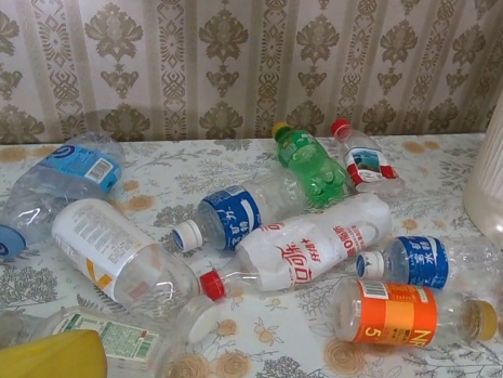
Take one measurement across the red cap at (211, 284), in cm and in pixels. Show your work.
Real span ≈ 2.9 cm
Endpoints: (206, 273), (219, 299)
Span in the image = √((219 - 206)² + (299 - 273)²) = 29 px
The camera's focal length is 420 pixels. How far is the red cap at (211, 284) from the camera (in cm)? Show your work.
Distance from the camera = focal length · real span / span in the image = 420 · 2.9 / 29 = 42.0 cm
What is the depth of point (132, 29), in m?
0.546
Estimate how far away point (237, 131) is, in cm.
68.9
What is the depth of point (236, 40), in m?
0.598
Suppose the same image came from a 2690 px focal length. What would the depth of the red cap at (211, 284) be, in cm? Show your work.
Distance from the camera = focal length · real span / span in the image = 2690 · 2.9 / 29 = 269.0 cm
